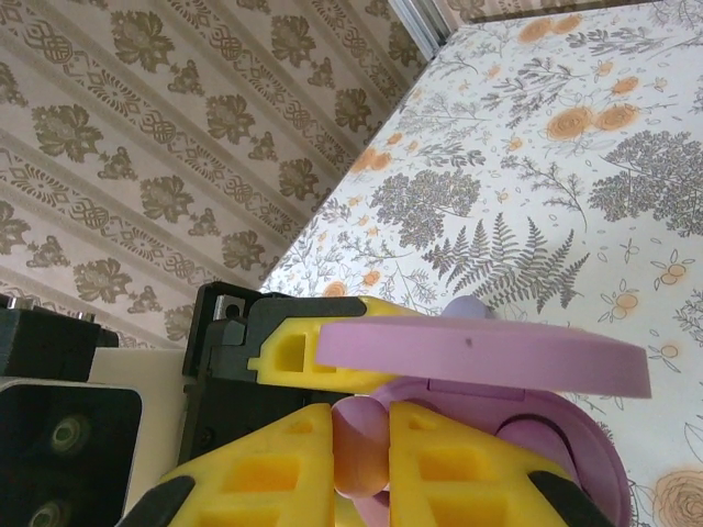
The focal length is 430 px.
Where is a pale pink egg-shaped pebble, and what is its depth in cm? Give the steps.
Pixel: (359, 417)
Edge pixels: (359, 396), (363, 496)
Size in the image = √((363 − 359)² + (496 − 396)²) = 100 px
Real size ≈ 2.0 cm
Distance = focal length × real size / size in the image = 430 × 2.0 / 100 = 8.6 cm
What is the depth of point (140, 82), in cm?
52.4
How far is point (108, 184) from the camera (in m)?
0.544
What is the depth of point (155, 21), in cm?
51.1
